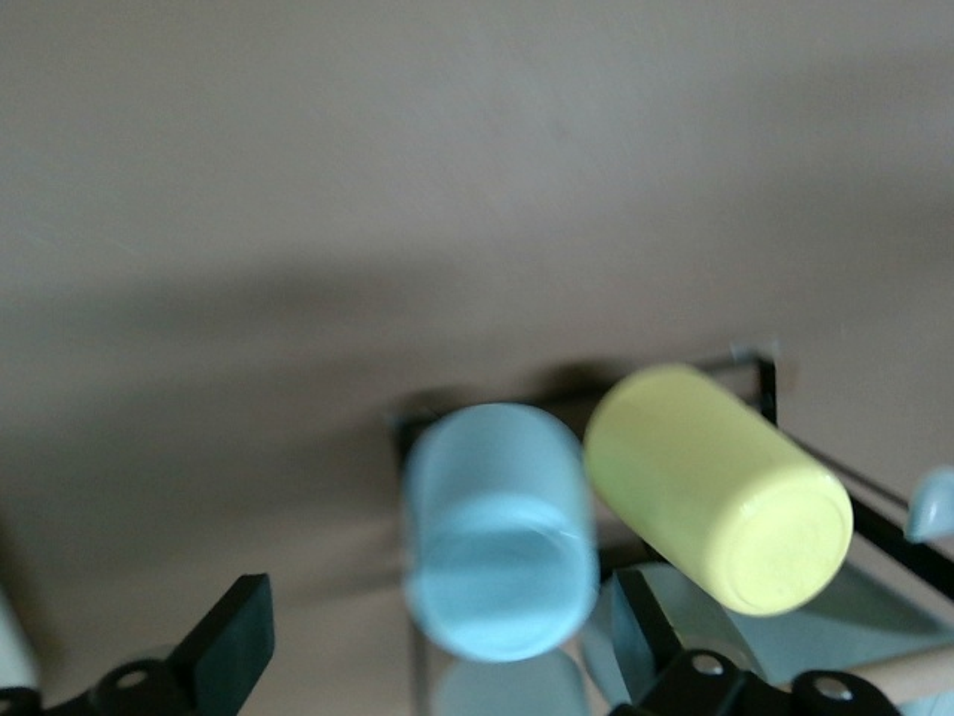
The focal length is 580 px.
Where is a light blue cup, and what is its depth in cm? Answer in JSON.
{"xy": [501, 582], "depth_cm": 17.7}
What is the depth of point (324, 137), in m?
0.284
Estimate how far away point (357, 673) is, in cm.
36.9
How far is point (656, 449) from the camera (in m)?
0.212
